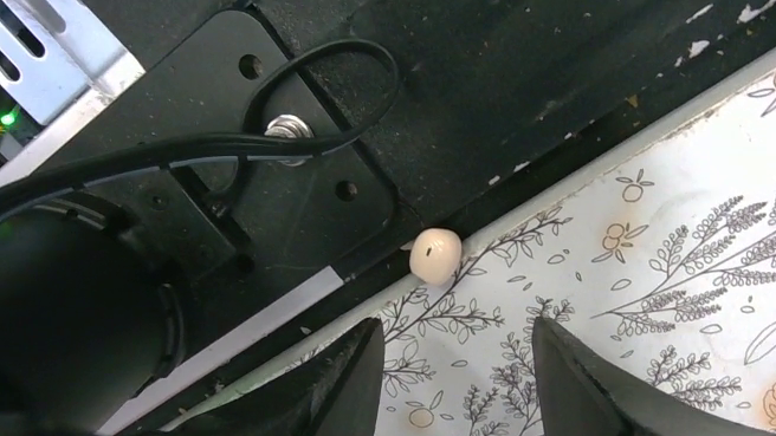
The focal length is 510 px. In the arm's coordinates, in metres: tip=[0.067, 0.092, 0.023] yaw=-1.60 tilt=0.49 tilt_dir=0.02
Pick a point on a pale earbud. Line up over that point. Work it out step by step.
Pale earbud: pixel (434, 259)
Spot straight below the gripper: (458, 294)
Offset right in the picture ≈ -0.006 m
Offset up in the picture ≈ 0.015 m
Picture right, in the arm's axes = (cos(yaw), sin(yaw)) = (cos(-1.60), sin(-1.60)) = (-0.029, -1.000)
Picture up, in the arm's axes = (-sin(yaw), cos(yaw)) = (1.000, -0.029)
Move = offset right × picture right + offset up × picture up = -0.006 × (-0.029, -1.000) + 0.015 × (1.000, -0.029) = (0.015, 0.006) m
Goal = tip + move = (0.067, 0.092) + (0.015, 0.006) = (0.082, 0.098) m
Length of the move = √(0.015² + 0.006²) = 0.016 m
Lined up already (within 0.02 m)? 0.016 < 0.02, so yes
